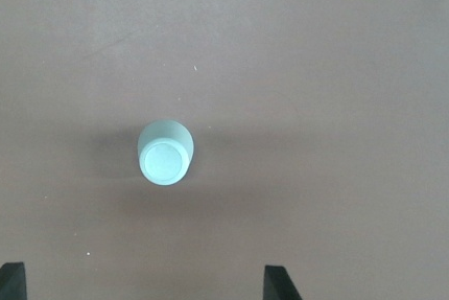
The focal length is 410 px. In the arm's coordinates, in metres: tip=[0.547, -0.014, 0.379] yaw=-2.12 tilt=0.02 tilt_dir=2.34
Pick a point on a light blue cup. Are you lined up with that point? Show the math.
Light blue cup: at (165, 141)
Going straight down, the gripper lands at: (165, 146)
Offset right in the picture ≈ 0.000 m
Offset up in the picture ≈ 0.006 m
Picture right, in the arm's axes = (cos(yaw), sin(yaw)) = (cos(-2.12), sin(-2.12)) = (-0.522, -0.853)
Picture up, in the arm's axes = (-sin(yaw), cos(yaw)) = (0.853, -0.522)
Move = offset right * picture right + offset up * picture up = 0.000 * (-0.522, -0.853) + 0.006 * (0.853, -0.522) = (0.005, -0.003) m
New position = tip + move = (0.547, -0.014) + (0.005, -0.003) = (0.552, -0.017) m
Distance to move = sqrt(0.005^2 + (-0.003)^2) = 0.006 m
Lined up (within 0.02 m)? 0.006 < 0.02, so yes
